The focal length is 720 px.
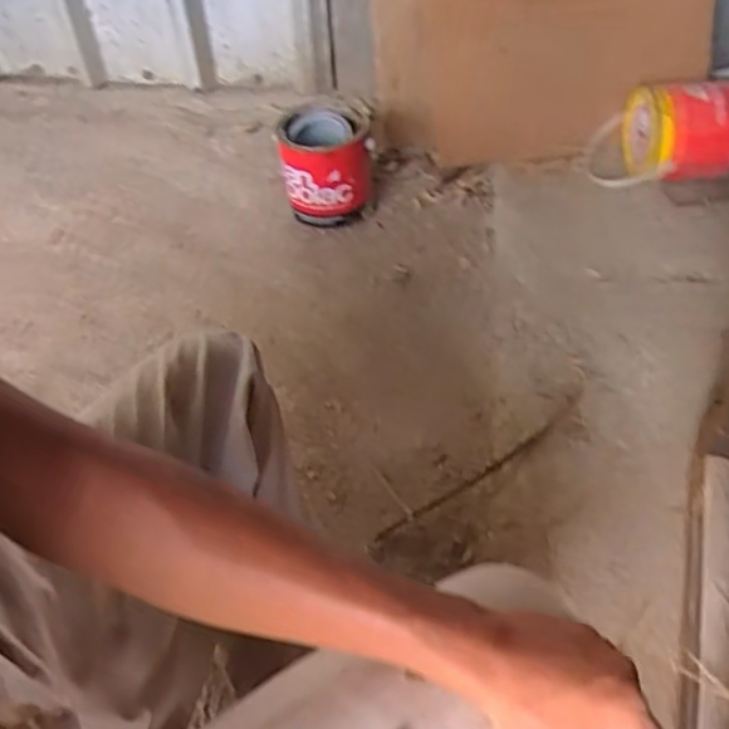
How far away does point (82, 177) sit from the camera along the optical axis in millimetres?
1385

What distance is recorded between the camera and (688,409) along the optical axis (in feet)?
2.98

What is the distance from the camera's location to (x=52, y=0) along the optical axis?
145.7 centimetres

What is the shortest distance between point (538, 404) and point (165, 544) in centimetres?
66.4

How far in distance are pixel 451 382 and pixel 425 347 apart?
2.80 inches

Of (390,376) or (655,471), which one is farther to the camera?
(390,376)

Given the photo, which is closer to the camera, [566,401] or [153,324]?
[566,401]

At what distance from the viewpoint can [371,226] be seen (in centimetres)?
122.7

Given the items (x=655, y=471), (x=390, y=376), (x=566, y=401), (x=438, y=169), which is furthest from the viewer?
(x=438, y=169)

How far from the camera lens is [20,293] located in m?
1.18

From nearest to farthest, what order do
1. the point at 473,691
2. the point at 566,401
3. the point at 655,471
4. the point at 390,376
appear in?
the point at 473,691 → the point at 655,471 → the point at 566,401 → the point at 390,376

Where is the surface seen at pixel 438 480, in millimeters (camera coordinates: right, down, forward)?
(90, 142, 883)

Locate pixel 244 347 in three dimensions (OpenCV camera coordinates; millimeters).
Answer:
(-120, -17, 723)

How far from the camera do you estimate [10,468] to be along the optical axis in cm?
35.4

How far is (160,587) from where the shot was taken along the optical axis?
1.285ft

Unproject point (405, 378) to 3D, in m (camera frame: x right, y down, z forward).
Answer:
(0.058, 0.020, 1.027)

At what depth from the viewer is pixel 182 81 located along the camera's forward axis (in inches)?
60.60

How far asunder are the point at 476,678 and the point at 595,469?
0.52 meters

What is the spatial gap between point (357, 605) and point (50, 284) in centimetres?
97.3

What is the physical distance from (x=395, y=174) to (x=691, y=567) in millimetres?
848

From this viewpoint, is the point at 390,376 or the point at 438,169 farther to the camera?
the point at 438,169

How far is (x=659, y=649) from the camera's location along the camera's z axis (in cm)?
70.8

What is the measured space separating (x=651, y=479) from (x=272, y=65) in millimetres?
1131
